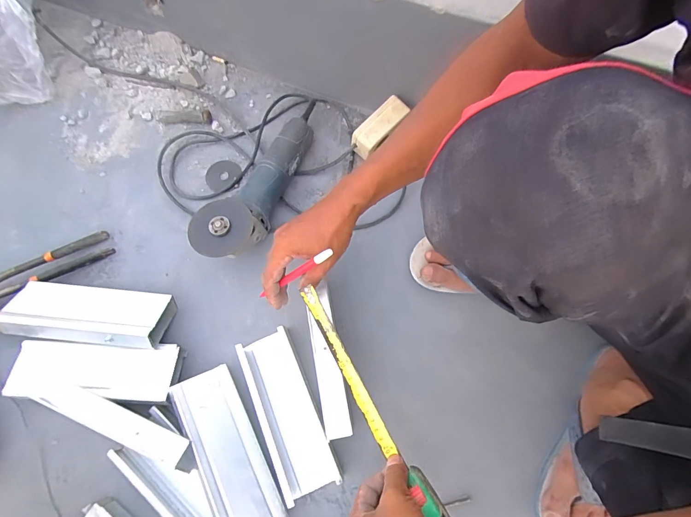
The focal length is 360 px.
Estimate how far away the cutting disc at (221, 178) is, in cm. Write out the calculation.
Endpoints: (210, 189), (238, 164)
True size ≈ 6.7 cm
Size in pixels = √((238 − 210)² + (189 − 164)²) = 38 px
Depth = focal length × true size ÷ size in pixels = 360 × 6.7 ÷ 38 = 63.5 cm
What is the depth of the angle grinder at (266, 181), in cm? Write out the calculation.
Endpoints: (193, 249), (313, 130)
True size ≈ 27.6 cm
Size in pixels = √((313 − 193)² + (249 − 130)²) = 169 px
Depth = focal length × true size ÷ size in pixels = 360 × 27.6 ÷ 169 = 58.8 cm
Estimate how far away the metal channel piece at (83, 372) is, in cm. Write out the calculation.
Endpoints: (11, 368), (174, 373)
True size ≈ 23.1 cm
Size in pixels = √((174 − 11)² + (373 − 368)²) = 163 px
Depth = focal length × true size ÷ size in pixels = 360 × 23.1 ÷ 163 = 51.0 cm
